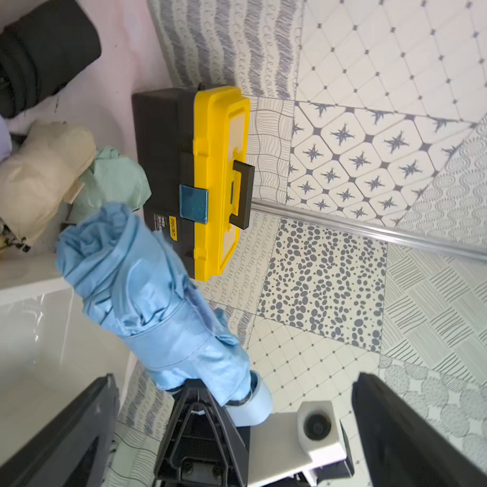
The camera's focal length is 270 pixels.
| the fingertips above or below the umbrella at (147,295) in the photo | Below |
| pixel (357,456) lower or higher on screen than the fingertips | Lower |
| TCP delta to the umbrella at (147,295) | Left: 1.8 inches, up: 0.1 inches and forward: 1.9 inches |
